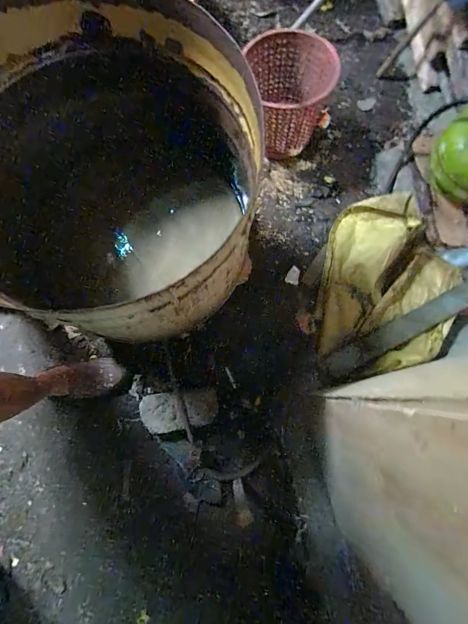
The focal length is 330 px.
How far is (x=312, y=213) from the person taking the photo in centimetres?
114.2

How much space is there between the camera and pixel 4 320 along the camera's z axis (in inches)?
43.90

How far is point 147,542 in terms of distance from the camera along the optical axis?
1007 mm

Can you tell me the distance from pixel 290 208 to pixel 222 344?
528 millimetres

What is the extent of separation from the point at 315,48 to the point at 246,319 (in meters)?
0.86

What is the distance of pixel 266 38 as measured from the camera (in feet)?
3.31

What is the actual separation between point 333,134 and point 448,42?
460 millimetres

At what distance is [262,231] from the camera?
1135 millimetres

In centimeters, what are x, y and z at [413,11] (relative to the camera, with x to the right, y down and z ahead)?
(66.3, -110.8, 120.6)

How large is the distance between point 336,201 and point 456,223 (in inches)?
14.79

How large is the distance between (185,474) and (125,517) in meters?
0.23

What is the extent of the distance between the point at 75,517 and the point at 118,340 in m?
0.54

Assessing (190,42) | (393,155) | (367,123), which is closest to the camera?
(190,42)

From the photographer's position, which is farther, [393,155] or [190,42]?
[393,155]

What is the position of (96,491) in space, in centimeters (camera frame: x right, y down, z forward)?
(-41.9, 54.7, 103.2)

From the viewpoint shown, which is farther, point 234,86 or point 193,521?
point 193,521

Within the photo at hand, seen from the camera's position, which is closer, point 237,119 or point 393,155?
point 237,119

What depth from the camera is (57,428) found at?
1049 millimetres

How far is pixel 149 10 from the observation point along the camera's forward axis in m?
0.59

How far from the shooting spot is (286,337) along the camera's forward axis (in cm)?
110.2

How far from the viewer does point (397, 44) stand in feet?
4.07

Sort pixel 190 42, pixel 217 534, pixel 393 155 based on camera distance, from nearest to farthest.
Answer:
1. pixel 190 42
2. pixel 217 534
3. pixel 393 155

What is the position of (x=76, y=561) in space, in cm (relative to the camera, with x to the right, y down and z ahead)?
(-45.0, 71.3, 97.2)
